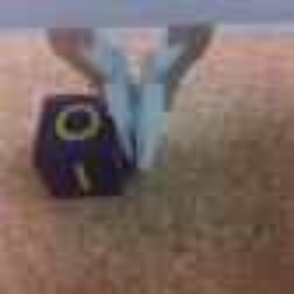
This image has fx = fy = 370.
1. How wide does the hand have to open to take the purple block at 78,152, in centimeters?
about 3.3 centimeters
